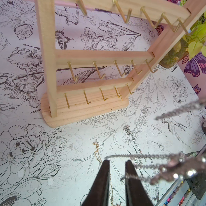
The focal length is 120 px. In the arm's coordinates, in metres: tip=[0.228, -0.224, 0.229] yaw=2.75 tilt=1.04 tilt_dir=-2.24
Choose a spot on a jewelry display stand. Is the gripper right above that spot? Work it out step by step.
Jewelry display stand: pixel (48, 53)
Going straight down, the gripper lands at: (78, 168)
Gap right in the picture: about -0.079 m
Gap up in the picture: about 0.108 m
Picture right, in the arm's axes = (cos(yaw), sin(yaw)) = (cos(2.75), sin(2.75)) = (-0.924, 0.382)
Picture up, in the arm's axes = (-sin(yaw), cos(yaw)) = (-0.382, -0.924)
Move = gap right * picture right + gap up * picture up = -0.079 * (-0.924, 0.382) + 0.108 * (-0.382, -0.924) = (0.032, -0.130) m
Target = tip + move = (0.228, -0.224) + (0.032, -0.130) = (0.260, -0.354) m
Distance to move = sqrt(0.032^2 + (-0.130)^2) = 0.134 m
Lined up (within 0.02 m)? 0.134 >= 0.02, so no
